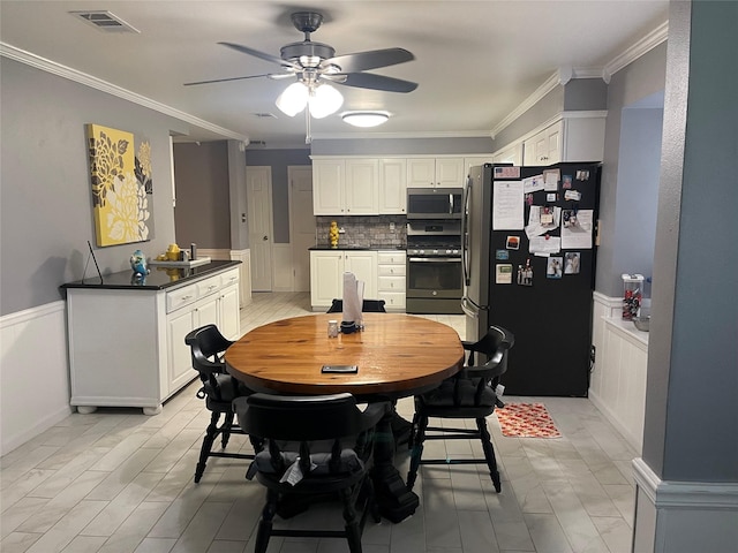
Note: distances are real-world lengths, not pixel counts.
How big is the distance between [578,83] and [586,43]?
0.63 m

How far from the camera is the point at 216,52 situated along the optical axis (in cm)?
331

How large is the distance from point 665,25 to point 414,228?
14.1 feet

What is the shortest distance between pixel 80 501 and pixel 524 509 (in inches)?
84.4

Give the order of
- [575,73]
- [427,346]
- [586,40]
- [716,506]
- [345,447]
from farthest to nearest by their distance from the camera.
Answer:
1. [575,73]
2. [586,40]
3. [427,346]
4. [345,447]
5. [716,506]

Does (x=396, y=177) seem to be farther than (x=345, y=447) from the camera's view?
Yes

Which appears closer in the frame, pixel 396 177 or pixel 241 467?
pixel 241 467

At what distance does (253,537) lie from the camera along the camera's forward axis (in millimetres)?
2293

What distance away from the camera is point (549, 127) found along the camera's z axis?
4.12m

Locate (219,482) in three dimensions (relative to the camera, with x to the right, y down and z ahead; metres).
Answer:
(-0.78, 1.07, 2.76)

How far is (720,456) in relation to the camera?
1476 millimetres

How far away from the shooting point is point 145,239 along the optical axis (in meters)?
4.66

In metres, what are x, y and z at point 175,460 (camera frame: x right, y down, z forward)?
(-1.10, 1.05, 3.01)

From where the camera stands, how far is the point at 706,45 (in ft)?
4.43

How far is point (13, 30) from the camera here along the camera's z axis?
2.86 metres

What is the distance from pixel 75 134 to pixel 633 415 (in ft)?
13.6

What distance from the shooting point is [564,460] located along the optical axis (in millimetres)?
2994

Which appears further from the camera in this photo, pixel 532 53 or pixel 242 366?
pixel 532 53

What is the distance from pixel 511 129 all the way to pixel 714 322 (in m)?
4.71

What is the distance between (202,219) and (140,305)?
4.20 m

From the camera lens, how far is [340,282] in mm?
7109

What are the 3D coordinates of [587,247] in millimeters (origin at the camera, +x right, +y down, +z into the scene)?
(1561, -210, 3777)

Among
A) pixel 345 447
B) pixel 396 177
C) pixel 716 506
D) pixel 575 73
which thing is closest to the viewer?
pixel 716 506
